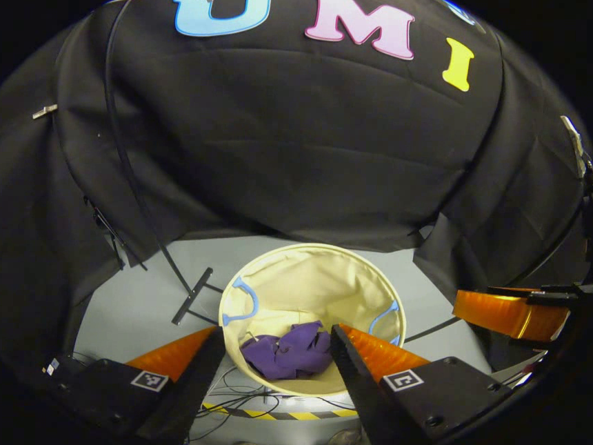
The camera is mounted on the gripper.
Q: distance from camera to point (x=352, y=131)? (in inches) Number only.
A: 24.4
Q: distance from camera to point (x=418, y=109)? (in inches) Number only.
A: 21.9
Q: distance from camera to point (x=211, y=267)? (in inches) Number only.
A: 38.7
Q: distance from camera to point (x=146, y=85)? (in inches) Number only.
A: 16.4
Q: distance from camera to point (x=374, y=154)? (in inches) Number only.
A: 27.2
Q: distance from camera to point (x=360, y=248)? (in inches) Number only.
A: 42.6
